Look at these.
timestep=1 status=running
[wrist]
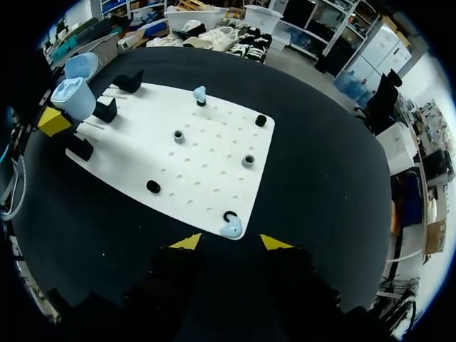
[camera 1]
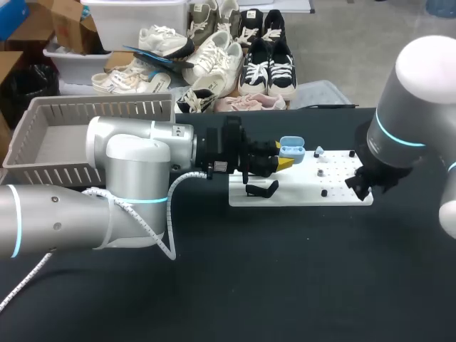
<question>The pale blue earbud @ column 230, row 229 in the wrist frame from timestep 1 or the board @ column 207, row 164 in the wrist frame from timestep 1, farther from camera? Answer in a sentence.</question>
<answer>The board is farther.</answer>
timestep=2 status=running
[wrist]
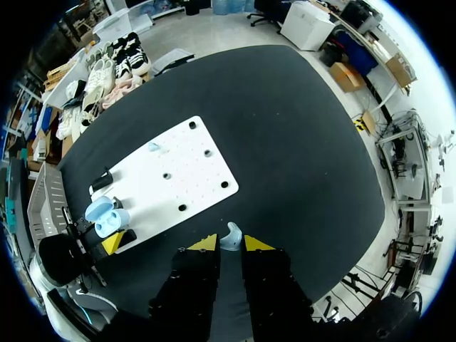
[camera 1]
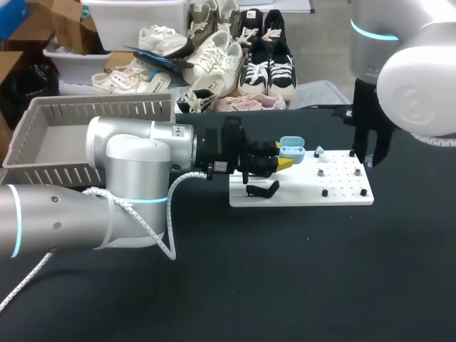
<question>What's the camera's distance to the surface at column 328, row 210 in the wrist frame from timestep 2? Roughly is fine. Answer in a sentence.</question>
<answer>The surface at column 328, row 210 in the wrist frame from timestep 2 sits about 0.27 metres away.</answer>
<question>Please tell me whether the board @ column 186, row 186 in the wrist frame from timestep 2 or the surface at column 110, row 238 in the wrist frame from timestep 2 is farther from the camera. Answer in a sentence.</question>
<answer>The board @ column 186, row 186 in the wrist frame from timestep 2, it's more distant.</answer>
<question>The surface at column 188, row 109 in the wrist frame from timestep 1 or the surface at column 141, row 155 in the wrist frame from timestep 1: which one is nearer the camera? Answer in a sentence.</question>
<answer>That would be the surface at column 141, row 155 in the wrist frame from timestep 1.</answer>
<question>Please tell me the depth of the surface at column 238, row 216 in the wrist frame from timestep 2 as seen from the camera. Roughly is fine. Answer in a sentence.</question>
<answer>The depth is 0.26 metres.</answer>
